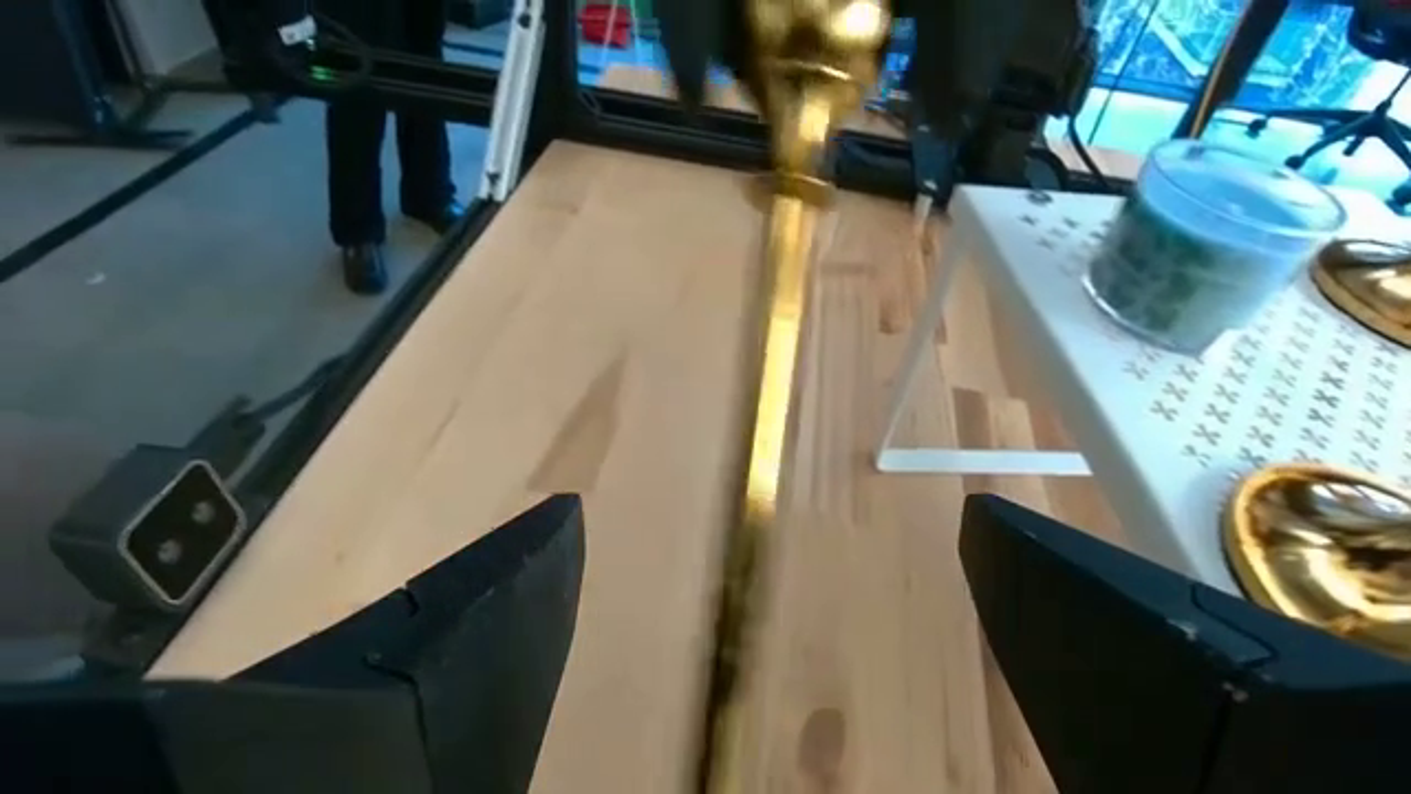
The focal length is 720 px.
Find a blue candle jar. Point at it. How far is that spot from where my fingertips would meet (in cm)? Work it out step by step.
Where the fingertips would meet: pixel (788, 519), depth ≈ 10.9 cm
Blue candle jar: pixel (1222, 223), depth ≈ 18.9 cm
Forward = object depth − fingertip depth = 18.9 − 10.9 = 8.0 cm
Right of the fingertips ≈ 12.4 cm
Down from the fingertips ≈ -6.5 cm
Total distance = √(forward² + right² + down²) = √(8.0² + 12.4² + (-6.5)²) = 16.1 cm
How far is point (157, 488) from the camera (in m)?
0.26
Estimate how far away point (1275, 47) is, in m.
3.06
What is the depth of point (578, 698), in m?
0.27
